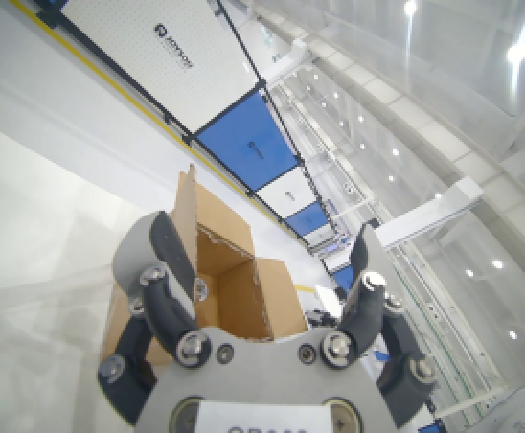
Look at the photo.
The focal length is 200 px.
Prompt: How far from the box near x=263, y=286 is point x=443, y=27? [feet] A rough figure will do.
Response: 19 feet

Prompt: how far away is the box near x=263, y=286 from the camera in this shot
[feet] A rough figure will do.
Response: 2 feet

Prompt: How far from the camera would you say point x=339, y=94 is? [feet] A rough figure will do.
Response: 23 feet

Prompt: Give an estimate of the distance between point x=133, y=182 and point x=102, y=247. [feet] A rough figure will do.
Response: 4 feet

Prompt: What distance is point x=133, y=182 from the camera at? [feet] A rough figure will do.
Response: 4 feet

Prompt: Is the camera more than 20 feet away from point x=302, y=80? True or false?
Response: true

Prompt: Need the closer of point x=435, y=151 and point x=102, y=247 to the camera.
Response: point x=102, y=247

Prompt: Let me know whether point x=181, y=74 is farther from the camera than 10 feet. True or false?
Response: false

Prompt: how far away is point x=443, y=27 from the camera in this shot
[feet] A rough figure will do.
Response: 11 feet

